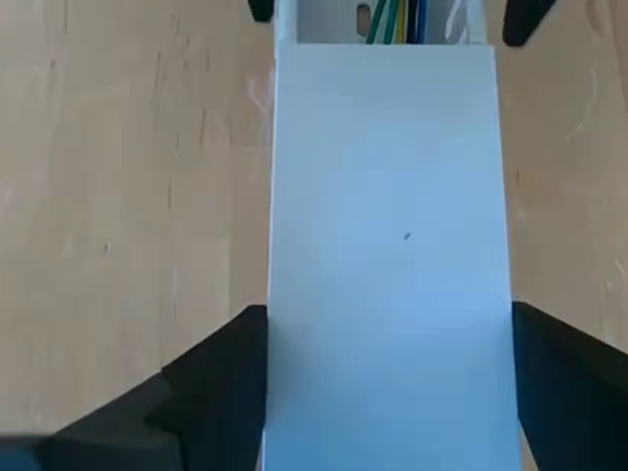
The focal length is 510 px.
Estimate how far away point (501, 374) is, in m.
0.097
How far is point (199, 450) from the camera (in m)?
0.062
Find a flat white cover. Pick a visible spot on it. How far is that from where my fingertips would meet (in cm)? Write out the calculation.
Where the fingertips would meet: pixel (388, 338), depth: about 10.9 cm
Flat white cover: pixel (386, 237), depth: about 10.3 cm
Forward = object depth - fingertip depth = 10.3 - 10.9 = -0.6 cm
Right of the fingertips: about -0.1 cm
Down from the fingertips: about -2.2 cm
Distance = sqrt(forward^2 + right^2 + down^2) = sqrt((-0.6)^2 + (-0.1)^2 + (-2.2)^2) = 2.3 cm
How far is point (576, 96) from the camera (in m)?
0.170
